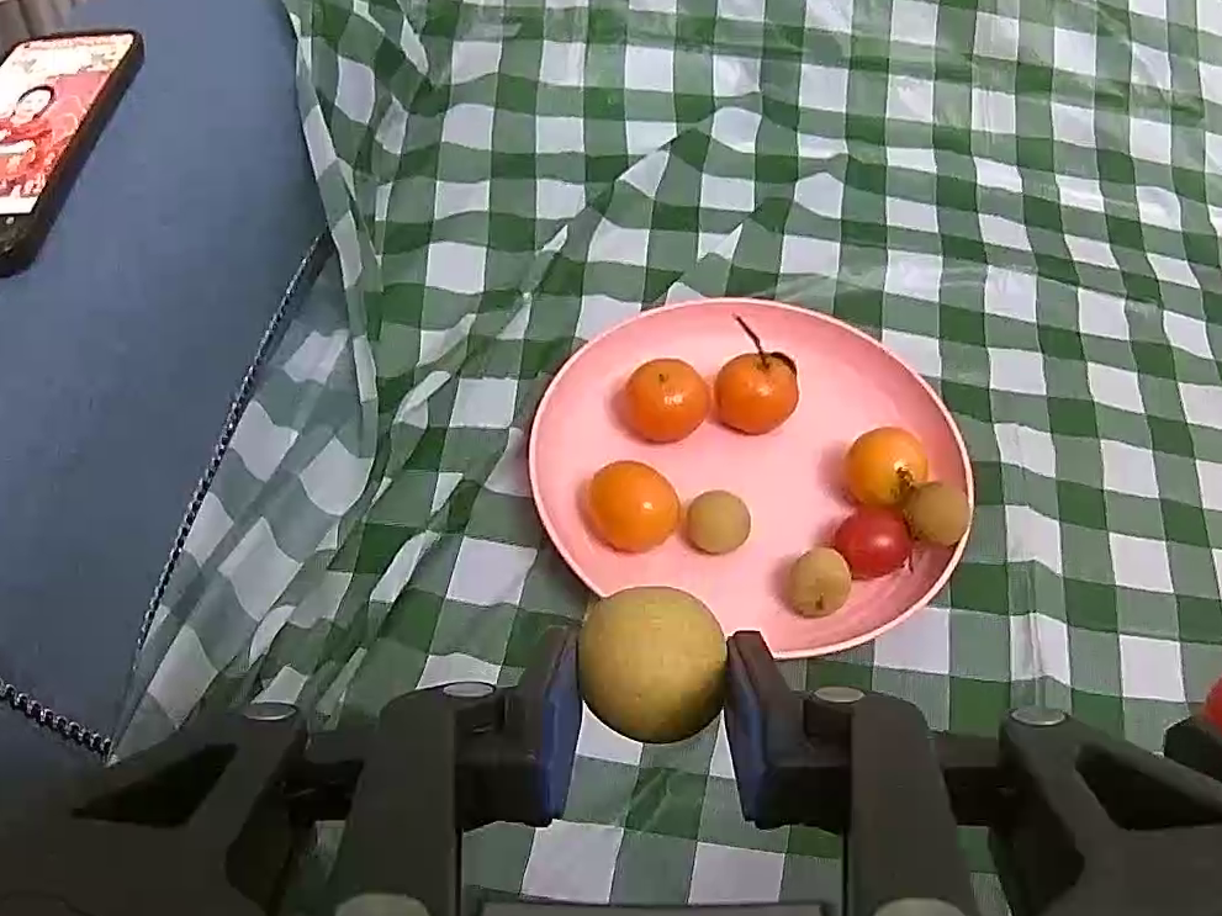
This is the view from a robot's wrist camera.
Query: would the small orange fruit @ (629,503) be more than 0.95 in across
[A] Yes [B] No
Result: A
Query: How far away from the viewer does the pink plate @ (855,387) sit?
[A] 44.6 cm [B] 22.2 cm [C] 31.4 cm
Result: A
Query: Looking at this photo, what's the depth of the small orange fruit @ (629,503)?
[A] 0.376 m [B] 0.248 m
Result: A
